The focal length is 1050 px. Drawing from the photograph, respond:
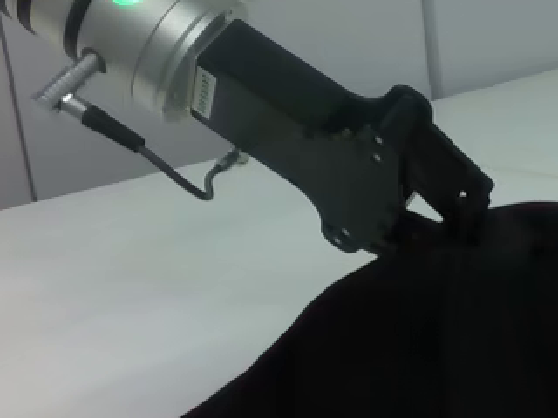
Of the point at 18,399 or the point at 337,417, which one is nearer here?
the point at 337,417

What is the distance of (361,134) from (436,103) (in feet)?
2.124

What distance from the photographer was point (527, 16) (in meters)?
1.120

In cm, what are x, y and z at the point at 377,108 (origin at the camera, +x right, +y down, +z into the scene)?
(3.7, -3.8, 39.3)

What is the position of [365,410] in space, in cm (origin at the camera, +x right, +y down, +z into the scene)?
(3.0, 7.0, 36.8)

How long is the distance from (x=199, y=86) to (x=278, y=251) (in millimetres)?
225

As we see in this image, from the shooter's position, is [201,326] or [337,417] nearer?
[337,417]

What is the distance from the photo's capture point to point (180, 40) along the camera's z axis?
1.290 feet

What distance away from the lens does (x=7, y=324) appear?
55.5 centimetres

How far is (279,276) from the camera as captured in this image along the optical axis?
0.571m

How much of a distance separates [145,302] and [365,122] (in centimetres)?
21.3

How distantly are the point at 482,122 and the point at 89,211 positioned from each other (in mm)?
343

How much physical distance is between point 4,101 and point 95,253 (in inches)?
13.72

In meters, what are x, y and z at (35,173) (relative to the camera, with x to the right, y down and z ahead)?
(-0.220, -0.033, 0.994)

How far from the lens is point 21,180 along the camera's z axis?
0.985m

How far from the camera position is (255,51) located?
400mm

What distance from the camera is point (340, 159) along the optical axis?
0.397 m

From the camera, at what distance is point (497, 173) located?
72.1cm

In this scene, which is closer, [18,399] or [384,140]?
[384,140]

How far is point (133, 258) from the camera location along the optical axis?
25.33 inches

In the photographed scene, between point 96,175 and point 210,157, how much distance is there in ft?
0.348
